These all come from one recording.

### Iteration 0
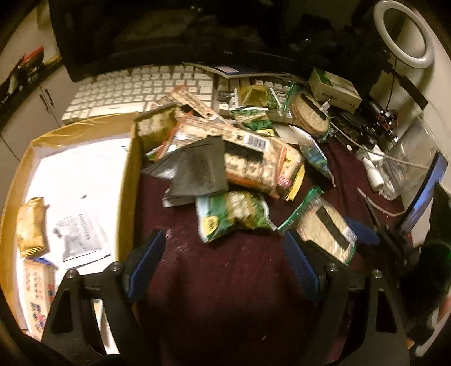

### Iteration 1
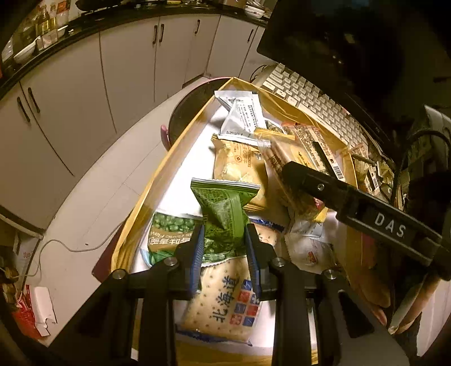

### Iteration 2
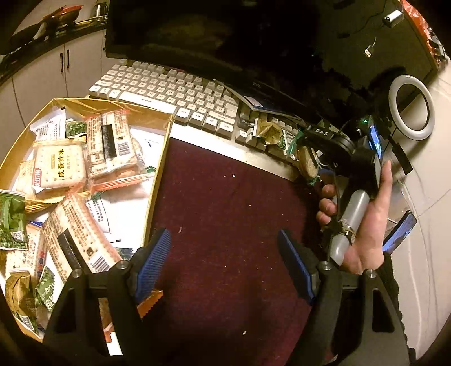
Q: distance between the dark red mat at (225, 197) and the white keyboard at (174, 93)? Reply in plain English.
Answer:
The estimated distance from the white keyboard at (174, 93) to the dark red mat at (225, 197) is 7.9 inches.
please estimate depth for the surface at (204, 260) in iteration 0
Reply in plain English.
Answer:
The depth of the surface at (204, 260) in iteration 0 is 5.9 inches.
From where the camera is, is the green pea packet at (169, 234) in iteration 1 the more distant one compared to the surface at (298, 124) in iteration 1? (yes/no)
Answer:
no
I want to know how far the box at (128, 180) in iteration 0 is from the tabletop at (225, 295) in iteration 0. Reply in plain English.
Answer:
Measured in 3D, the distance from the box at (128, 180) in iteration 0 to the tabletop at (225, 295) in iteration 0 is 5.4 inches.
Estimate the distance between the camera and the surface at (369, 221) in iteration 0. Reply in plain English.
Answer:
The estimated depth of the surface at (369, 221) in iteration 0 from the camera is 7.2 inches.
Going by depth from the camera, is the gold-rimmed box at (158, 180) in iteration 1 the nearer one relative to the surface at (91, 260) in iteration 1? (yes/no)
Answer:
yes
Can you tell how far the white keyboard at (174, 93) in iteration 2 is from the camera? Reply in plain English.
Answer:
Measured from the camera, the white keyboard at (174, 93) in iteration 2 is 10.4 inches away.
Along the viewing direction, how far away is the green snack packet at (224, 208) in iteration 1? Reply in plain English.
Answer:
The distance between the lens and the green snack packet at (224, 208) in iteration 1 is 4.8 inches.
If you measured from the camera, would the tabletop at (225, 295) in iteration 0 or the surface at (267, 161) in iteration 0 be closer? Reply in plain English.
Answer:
Comparing the tabletop at (225, 295) in iteration 0 with the surface at (267, 161) in iteration 0, the nearer to the camera is the tabletop at (225, 295) in iteration 0.
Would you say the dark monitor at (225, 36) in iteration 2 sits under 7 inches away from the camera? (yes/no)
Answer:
no
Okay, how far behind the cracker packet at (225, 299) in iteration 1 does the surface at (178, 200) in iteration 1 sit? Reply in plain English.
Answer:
With the cracker packet at (225, 299) in iteration 1 set to zero depth, the surface at (178, 200) in iteration 1 sits at 1.8 inches.
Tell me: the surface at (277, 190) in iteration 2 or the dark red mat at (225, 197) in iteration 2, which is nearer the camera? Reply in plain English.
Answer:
Of the surface at (277, 190) in iteration 2 and the dark red mat at (225, 197) in iteration 2, nearest the camera position is the dark red mat at (225, 197) in iteration 2.
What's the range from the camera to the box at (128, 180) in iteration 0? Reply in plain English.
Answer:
The depth of the box at (128, 180) in iteration 0 is 5.7 inches.
